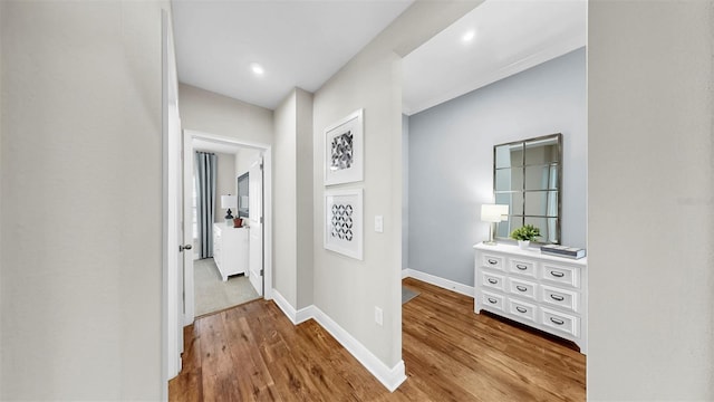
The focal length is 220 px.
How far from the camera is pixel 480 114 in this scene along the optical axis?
9.25 ft

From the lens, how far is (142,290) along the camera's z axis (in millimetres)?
582

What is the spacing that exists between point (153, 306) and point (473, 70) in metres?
3.21

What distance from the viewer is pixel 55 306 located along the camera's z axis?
0.92ft

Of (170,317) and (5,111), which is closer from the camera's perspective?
(5,111)

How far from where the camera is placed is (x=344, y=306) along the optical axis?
1.98 metres

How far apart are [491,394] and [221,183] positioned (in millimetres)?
5537

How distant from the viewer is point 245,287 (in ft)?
10.4

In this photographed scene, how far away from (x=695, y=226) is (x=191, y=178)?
301cm

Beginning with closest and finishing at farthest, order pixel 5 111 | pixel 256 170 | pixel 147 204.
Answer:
pixel 5 111 < pixel 147 204 < pixel 256 170

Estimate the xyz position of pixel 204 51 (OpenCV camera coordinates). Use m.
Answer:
(-1.21, -1.19, 1.79)

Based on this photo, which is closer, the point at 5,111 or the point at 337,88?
the point at 5,111

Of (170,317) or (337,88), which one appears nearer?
(170,317)

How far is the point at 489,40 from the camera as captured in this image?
205 centimetres

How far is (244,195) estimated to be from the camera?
4.13 meters

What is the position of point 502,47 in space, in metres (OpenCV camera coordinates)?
(1.39, -1.47, 2.15)

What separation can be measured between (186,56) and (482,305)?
143 inches

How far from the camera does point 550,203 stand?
2.30 meters

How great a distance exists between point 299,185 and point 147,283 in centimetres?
173

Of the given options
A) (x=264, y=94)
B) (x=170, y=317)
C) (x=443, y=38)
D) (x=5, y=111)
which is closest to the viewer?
(x=5, y=111)

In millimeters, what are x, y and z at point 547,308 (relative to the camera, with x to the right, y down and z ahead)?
(1715, 970, 2027)

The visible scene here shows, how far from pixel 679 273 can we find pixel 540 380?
1.60 meters

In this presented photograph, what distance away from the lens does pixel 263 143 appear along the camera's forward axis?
2.74 meters
